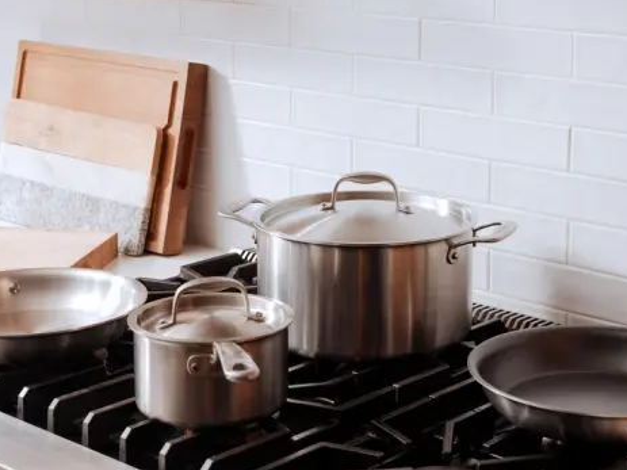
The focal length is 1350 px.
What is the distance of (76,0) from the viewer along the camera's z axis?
2571mm

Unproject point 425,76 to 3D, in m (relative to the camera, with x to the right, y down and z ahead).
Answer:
(0.17, -0.24, 2.04)

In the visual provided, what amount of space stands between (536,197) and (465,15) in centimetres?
28

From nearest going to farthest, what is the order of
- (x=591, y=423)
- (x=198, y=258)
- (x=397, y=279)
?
(x=591, y=423) → (x=397, y=279) → (x=198, y=258)

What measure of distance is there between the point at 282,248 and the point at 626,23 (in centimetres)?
54

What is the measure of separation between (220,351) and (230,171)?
0.97 m

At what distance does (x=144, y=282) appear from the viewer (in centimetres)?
205

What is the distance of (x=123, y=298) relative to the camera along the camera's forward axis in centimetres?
189

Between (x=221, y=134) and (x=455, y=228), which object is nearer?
(x=455, y=228)

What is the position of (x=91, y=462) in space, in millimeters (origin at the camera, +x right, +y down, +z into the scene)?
(-244, 250, 1483)

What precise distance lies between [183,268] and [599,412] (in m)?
0.82

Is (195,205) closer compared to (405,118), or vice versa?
(405,118)

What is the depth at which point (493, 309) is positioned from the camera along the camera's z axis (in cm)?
196

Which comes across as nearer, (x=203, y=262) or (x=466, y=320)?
(x=466, y=320)

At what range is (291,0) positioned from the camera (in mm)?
2203

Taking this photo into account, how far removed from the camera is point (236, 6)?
230 cm

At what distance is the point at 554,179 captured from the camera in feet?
6.25

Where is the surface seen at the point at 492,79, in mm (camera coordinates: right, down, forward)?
(259, -225, 1948)

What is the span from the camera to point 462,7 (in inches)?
77.2

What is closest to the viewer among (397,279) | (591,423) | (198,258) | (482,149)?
(591,423)

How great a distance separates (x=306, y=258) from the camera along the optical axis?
1.70 meters

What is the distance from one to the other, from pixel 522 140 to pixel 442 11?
0.23 m

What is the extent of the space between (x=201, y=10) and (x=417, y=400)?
0.98 m
